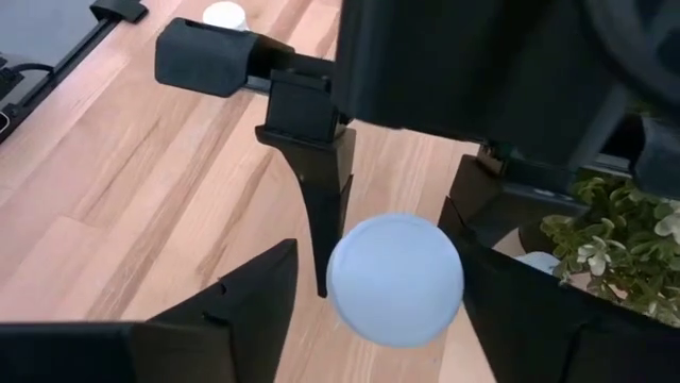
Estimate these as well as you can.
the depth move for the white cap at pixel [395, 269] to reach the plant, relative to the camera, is farther
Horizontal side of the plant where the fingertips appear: left
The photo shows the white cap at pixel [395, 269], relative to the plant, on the left.
